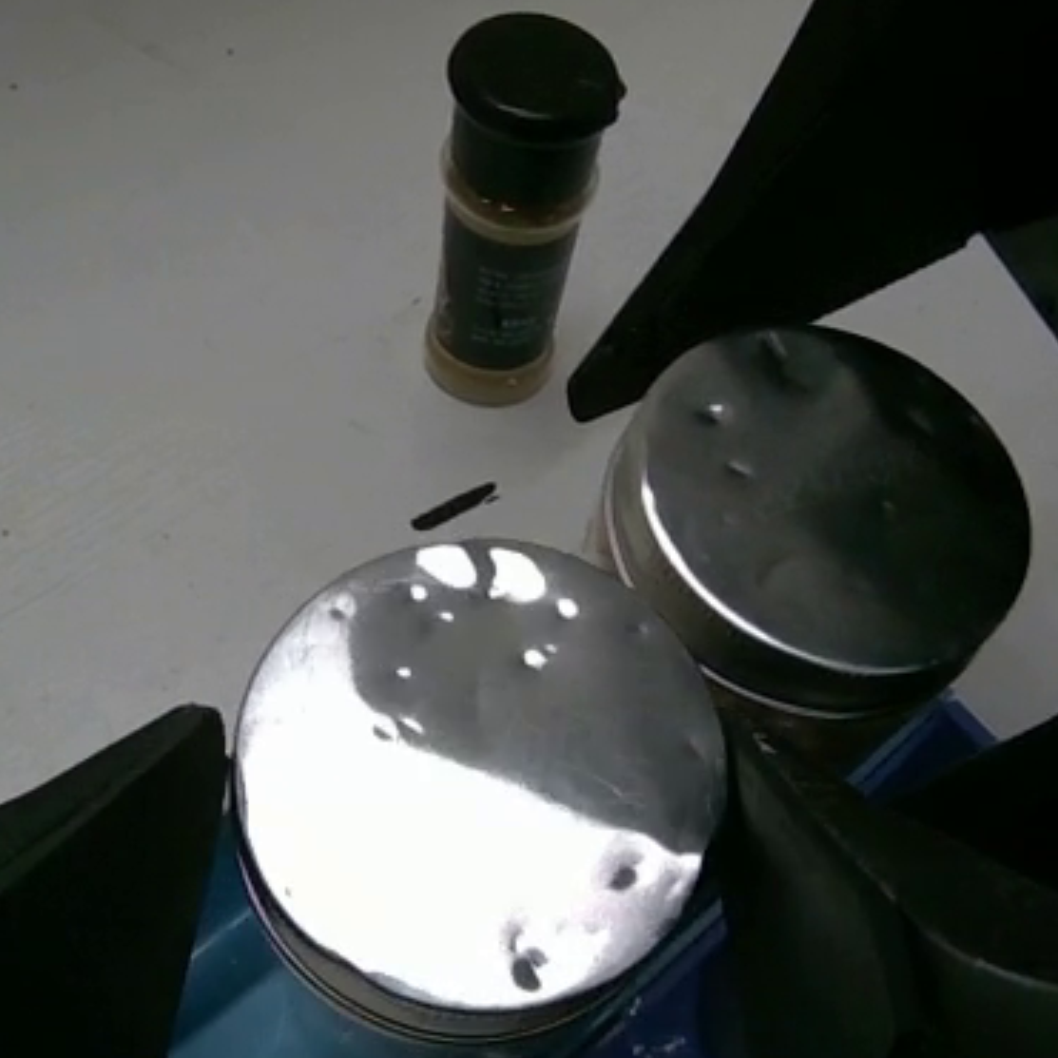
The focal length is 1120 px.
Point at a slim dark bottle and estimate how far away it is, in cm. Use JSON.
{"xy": [537, 86], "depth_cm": 25.4}
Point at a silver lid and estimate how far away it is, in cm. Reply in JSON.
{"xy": [480, 742], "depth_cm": 12.7}
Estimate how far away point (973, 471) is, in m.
0.156
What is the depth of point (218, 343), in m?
0.340
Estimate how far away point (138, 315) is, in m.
0.341
